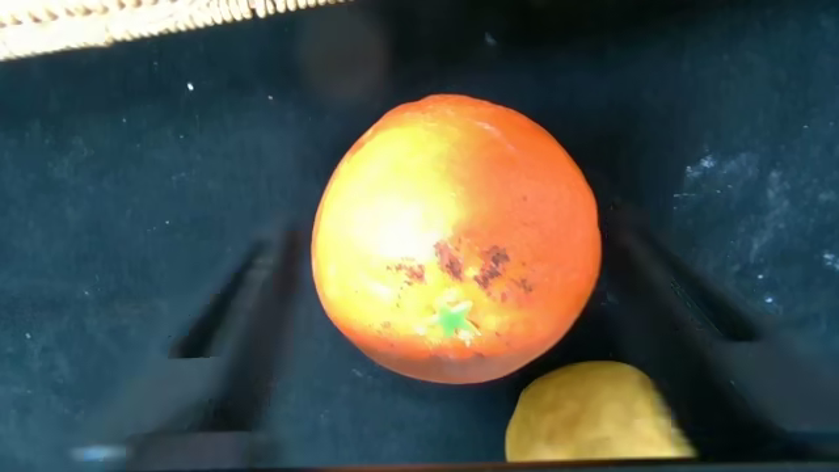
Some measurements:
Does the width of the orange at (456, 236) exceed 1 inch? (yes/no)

yes

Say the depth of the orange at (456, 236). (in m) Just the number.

0.077

